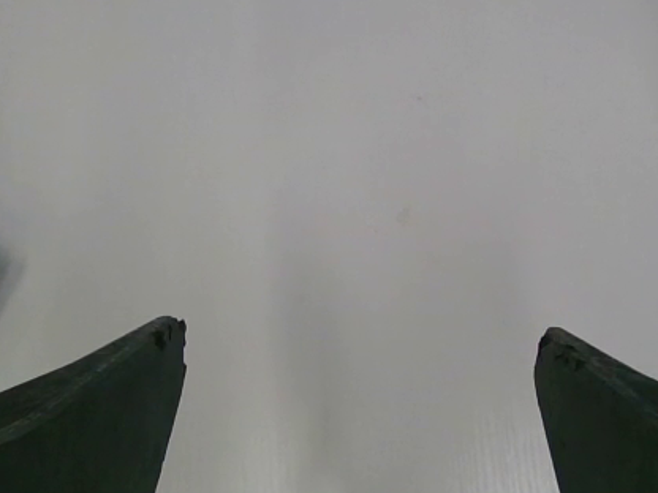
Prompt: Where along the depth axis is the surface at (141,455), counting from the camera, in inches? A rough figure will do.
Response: 5 inches

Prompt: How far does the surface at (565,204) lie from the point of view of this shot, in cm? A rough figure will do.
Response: 40 centimetres

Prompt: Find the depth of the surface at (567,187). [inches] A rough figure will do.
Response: 16 inches

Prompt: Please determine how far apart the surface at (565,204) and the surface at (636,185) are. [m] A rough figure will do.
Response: 0.05 metres

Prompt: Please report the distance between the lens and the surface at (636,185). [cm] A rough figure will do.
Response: 40 centimetres

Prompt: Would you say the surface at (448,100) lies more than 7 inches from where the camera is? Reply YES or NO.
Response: YES

